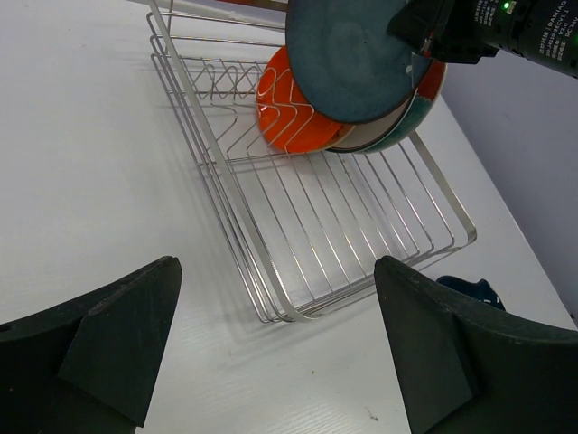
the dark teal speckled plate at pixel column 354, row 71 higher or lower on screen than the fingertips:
Higher.
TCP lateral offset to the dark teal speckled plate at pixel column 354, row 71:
Right 7.7 centimetres.
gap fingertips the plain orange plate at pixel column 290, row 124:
35.1 centimetres.
